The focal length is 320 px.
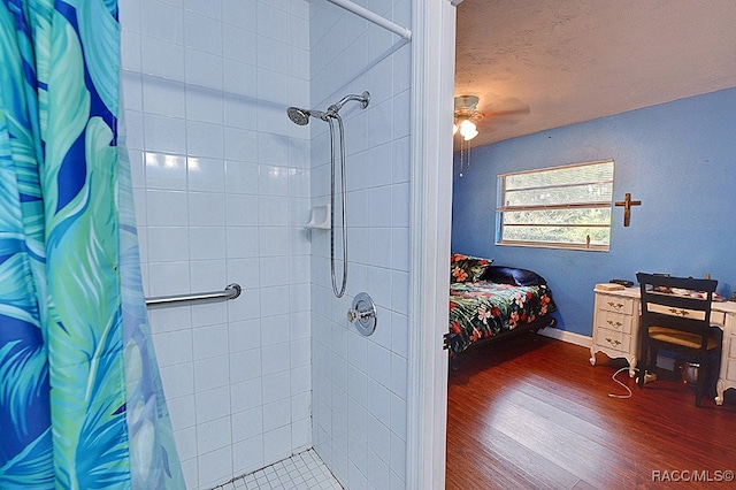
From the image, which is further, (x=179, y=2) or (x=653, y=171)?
(x=653, y=171)

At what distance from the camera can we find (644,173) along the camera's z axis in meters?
3.18

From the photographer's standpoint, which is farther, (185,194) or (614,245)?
(614,245)

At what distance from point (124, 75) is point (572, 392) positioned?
3547 mm

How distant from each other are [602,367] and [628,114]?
2.57 m

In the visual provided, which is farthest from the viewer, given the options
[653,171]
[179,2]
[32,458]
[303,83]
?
[653,171]

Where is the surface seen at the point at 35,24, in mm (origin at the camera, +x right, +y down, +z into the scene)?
(-471, -311, 449)

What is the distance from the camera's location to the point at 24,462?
439 mm

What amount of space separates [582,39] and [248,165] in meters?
2.23

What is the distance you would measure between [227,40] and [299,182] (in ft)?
2.42

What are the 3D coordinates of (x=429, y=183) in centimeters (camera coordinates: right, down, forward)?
(20, -20, 105)

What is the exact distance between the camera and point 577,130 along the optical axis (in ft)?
11.9

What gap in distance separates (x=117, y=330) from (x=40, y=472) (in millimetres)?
203

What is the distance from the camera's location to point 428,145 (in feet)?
3.42

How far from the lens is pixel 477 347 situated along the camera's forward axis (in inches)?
131

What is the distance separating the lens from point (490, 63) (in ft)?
7.73

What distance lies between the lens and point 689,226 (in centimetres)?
291

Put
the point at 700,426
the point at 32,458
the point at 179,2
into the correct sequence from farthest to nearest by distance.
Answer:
the point at 700,426
the point at 179,2
the point at 32,458

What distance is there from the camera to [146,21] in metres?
1.35

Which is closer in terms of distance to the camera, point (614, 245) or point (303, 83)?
point (303, 83)

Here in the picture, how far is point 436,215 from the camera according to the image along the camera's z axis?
3.51 ft

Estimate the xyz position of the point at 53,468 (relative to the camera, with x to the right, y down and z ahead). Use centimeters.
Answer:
(-45, 32, 46)

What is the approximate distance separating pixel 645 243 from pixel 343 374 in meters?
3.39
